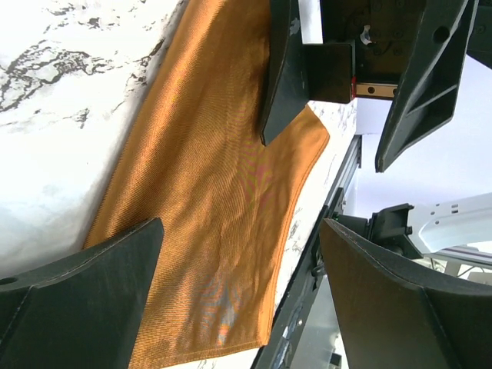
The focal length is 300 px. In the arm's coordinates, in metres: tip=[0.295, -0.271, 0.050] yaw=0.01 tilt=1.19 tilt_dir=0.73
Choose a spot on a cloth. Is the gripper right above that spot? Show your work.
Cloth: pixel (195, 168)
Going straight down, the gripper lands at: (179, 215)
Error right in the picture ≈ 0.016 m
Error up in the picture ≈ 0.024 m
Picture right, in the arm's axes = (cos(yaw), sin(yaw)) = (cos(0.01), sin(0.01)) = (1.000, 0.010)
Picture up, in the arm's axes = (-sin(yaw), cos(yaw)) = (-0.010, 1.000)
Move = error right · picture right + error up · picture up = 0.016 · (1.000, 0.010) + 0.024 · (-0.010, 1.000) = (0.016, 0.024) m
Target = tip + move = (0.295, -0.271) + (0.016, 0.024) = (0.311, -0.247) m
Distance to move = √(0.016² + 0.024²) = 0.029 m
Lined up (within 0.02 m)? 0.029 ≥ 0.02, so no
